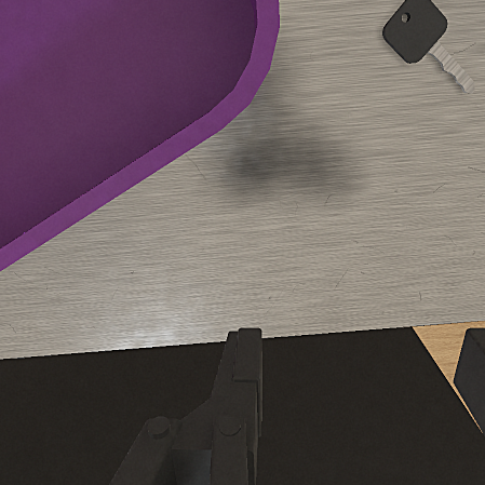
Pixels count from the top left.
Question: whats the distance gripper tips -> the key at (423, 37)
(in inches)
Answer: approximately 5.8in

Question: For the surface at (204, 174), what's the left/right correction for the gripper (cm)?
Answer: left: 6.2cm

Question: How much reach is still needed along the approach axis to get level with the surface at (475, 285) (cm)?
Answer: approximately 11.0cm

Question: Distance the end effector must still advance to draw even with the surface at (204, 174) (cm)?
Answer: approximately 10.4cm

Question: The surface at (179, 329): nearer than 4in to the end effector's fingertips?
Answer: nope

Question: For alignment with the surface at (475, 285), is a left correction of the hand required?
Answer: nope

